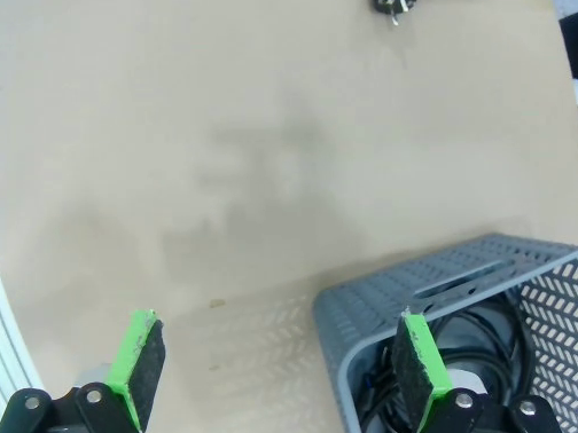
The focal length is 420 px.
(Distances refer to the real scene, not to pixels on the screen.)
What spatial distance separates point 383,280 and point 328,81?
166 mm

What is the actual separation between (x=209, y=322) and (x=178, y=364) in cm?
5.0

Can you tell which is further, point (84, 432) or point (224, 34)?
point (224, 34)

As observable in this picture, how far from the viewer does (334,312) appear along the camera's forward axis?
296 mm

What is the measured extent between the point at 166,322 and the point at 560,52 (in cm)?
46.9

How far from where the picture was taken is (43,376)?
0.32m

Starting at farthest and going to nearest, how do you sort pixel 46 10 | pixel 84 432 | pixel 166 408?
pixel 166 408 → pixel 46 10 → pixel 84 432

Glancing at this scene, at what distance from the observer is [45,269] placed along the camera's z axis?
0.31m

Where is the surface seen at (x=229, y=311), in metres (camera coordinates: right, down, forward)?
(-0.049, 0.078, 0.337)

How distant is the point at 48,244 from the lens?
12.18 inches

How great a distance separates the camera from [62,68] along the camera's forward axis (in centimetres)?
29.3

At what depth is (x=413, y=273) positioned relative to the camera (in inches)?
12.61

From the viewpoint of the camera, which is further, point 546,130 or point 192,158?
point 546,130

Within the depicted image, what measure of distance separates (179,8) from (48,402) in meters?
0.31

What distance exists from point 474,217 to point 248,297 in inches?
8.47

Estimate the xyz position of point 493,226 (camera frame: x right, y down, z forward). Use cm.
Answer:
(19.4, 1.0, 36.3)

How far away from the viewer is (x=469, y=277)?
29.0 centimetres

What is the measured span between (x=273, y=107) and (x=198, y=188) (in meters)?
0.09

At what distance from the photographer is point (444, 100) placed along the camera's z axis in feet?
1.12

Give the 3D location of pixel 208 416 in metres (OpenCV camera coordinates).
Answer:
(-0.076, 0.182, 0.346)

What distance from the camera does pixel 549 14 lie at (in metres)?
0.34

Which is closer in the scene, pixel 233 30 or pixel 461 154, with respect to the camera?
pixel 233 30

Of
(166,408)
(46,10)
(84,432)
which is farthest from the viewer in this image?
(166,408)
